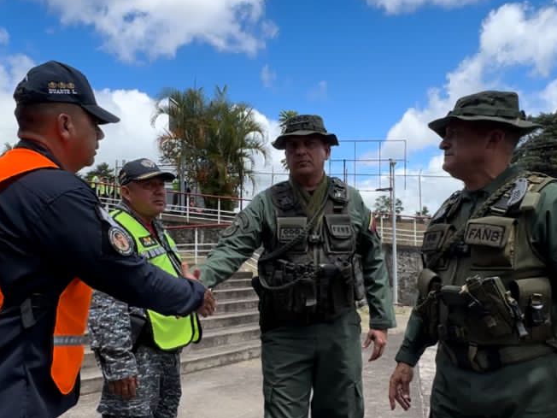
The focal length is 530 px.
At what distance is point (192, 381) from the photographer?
5572 mm

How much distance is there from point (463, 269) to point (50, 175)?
4.64 ft

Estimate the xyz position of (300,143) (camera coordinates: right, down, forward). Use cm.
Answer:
(11, -33, 277)

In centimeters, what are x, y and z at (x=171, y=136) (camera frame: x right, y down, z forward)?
(-392, -262, 1954)

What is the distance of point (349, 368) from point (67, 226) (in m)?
1.71

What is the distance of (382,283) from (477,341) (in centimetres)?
111

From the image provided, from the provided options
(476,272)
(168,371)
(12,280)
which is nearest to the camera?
(12,280)

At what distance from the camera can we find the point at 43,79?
1.53 m

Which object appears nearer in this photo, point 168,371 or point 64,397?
point 64,397

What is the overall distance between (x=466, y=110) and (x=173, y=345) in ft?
5.18

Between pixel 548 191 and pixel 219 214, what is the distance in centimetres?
1700

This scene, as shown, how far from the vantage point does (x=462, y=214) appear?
2.11 m

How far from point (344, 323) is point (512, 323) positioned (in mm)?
1016

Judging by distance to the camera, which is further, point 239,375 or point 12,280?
point 239,375

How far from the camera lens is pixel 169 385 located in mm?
2508

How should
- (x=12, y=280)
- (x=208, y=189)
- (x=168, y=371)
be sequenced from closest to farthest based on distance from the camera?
(x=12, y=280)
(x=168, y=371)
(x=208, y=189)

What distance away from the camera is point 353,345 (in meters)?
2.65

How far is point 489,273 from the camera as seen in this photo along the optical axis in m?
1.83

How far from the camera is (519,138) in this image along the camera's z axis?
205 centimetres

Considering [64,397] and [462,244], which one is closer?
[64,397]

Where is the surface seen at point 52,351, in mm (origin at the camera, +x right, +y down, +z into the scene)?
(-620, 392, 1422)

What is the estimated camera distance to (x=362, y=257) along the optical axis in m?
2.95

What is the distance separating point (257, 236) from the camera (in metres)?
2.80
